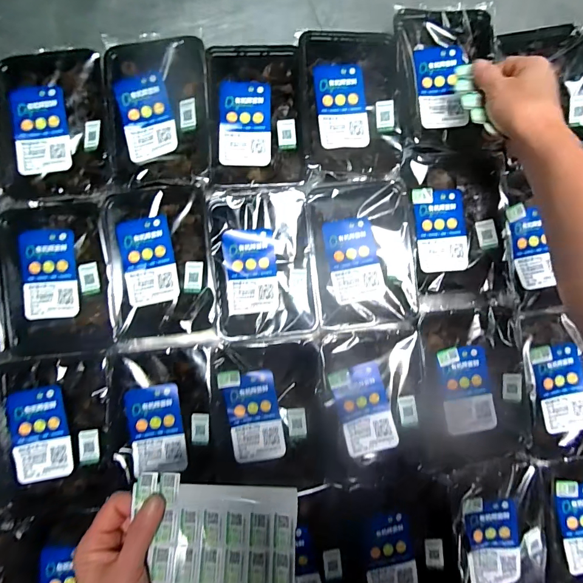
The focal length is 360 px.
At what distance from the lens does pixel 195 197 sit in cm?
42.3

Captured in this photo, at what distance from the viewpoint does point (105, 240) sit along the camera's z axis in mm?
414

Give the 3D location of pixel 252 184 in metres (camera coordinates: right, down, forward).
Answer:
(-0.046, -0.127, 0.427)

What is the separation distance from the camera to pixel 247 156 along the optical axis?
16.95 inches

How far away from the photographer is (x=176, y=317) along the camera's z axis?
0.431m

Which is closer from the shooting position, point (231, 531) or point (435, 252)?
point (231, 531)

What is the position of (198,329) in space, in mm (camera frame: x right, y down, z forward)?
(-107, 43, 414)

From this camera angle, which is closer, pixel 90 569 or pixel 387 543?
pixel 90 569

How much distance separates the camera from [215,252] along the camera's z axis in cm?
42.2

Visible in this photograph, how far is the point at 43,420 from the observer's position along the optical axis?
1.308 feet

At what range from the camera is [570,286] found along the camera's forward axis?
0.975ft

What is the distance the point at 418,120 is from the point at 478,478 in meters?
0.428

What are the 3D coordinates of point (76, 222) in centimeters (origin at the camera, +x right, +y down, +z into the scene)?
(-24.7, -7.9, 41.6)

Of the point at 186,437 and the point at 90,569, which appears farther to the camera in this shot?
the point at 186,437

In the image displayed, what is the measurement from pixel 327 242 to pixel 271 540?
300 millimetres

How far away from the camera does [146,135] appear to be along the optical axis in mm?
429

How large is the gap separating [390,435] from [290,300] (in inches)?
7.60

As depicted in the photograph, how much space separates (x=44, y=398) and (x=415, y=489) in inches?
16.82

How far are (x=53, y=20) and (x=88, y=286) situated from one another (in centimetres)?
37.0

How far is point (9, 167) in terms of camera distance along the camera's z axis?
41.2cm

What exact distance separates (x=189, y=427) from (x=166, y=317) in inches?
5.08
